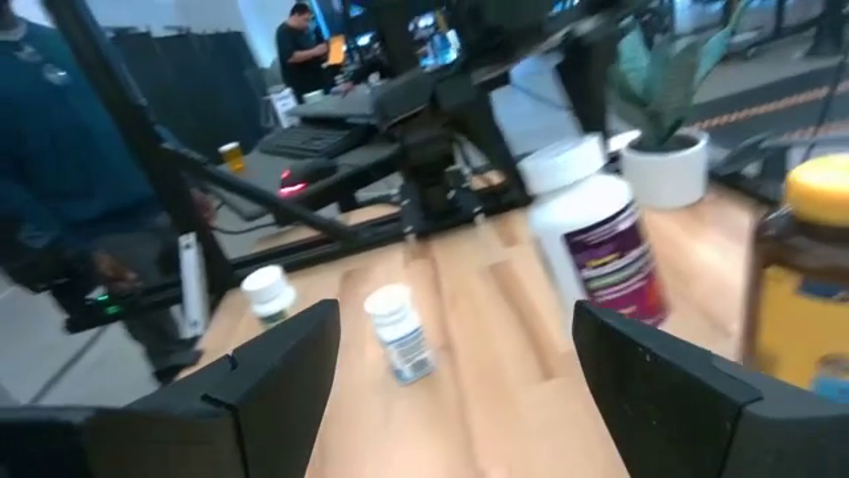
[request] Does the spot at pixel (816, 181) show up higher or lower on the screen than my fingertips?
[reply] higher
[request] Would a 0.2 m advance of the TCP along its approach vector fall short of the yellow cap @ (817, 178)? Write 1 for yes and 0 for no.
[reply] 0
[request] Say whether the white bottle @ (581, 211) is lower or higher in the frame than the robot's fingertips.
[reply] higher
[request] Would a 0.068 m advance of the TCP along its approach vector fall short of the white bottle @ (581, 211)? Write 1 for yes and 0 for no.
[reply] 1
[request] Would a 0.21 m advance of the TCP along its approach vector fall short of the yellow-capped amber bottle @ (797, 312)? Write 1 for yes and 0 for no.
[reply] 0
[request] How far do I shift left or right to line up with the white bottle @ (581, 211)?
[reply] 0.079 m to the right
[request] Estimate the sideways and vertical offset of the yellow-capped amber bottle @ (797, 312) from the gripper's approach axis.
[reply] 0.171 m to the right / 0.048 m down
